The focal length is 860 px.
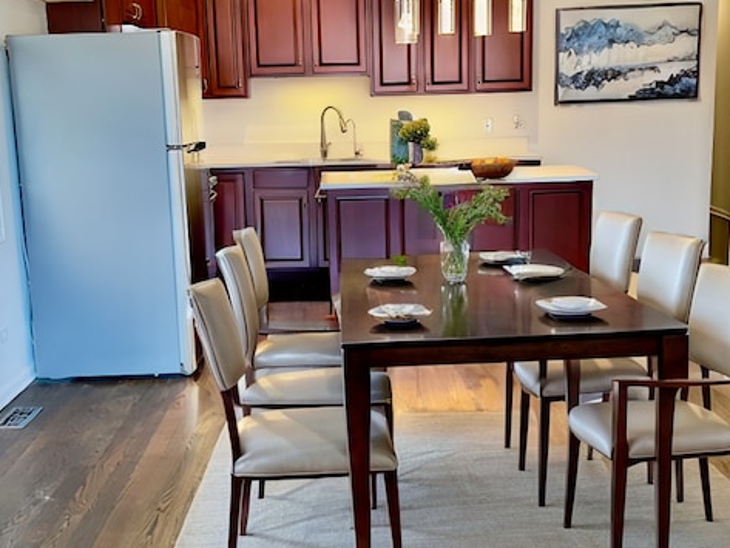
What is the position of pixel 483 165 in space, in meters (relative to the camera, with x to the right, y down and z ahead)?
(0.68, -0.62, 4.92)

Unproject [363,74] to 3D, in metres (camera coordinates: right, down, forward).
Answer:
(-0.01, -1.56, 6.72)

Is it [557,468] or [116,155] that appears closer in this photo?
[557,468]

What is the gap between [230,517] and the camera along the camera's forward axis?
8.19 feet

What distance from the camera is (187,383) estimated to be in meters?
4.54

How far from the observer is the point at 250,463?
246cm

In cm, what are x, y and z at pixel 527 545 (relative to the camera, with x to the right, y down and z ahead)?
(51, 86, 274)

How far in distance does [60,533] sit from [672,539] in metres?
2.02

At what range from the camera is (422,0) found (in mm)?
6519

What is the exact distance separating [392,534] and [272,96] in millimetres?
5054

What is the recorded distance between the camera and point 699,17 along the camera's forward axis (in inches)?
265

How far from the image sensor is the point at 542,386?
118 inches

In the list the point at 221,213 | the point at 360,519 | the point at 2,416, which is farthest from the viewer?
the point at 221,213

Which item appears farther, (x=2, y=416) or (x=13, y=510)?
(x=2, y=416)

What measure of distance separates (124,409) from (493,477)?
1.89 meters

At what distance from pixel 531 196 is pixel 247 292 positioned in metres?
2.47

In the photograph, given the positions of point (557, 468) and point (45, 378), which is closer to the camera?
point (557, 468)

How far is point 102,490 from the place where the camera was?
3259mm

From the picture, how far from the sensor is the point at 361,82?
274 inches

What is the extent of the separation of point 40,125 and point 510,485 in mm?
2935

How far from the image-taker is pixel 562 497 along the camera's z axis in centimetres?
305

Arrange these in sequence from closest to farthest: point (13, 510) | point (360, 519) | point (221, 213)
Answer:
point (360, 519), point (13, 510), point (221, 213)

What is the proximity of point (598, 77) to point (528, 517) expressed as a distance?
4774 millimetres
